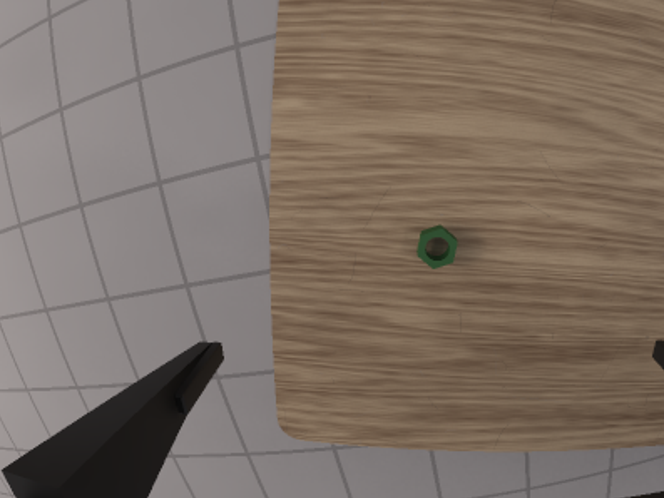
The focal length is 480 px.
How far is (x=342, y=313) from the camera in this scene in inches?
8.84

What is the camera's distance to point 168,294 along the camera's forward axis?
23.9 cm

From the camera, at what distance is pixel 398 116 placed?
197mm

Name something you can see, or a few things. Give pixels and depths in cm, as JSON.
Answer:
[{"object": "nut", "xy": [445, 254], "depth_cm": 20.5}]

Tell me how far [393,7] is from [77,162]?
17.5cm

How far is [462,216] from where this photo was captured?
204mm

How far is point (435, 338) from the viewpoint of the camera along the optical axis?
0.221 m

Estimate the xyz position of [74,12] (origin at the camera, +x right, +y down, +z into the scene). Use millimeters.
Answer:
(-139, -122, 207)

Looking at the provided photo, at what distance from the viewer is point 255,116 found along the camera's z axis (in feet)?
0.683

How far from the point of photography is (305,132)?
0.673 ft

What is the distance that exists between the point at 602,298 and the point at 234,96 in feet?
0.647

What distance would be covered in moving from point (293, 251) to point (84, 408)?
18.4cm

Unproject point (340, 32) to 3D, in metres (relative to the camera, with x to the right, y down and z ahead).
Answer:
(0.001, -0.093, 0.191)

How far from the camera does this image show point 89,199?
23.2cm
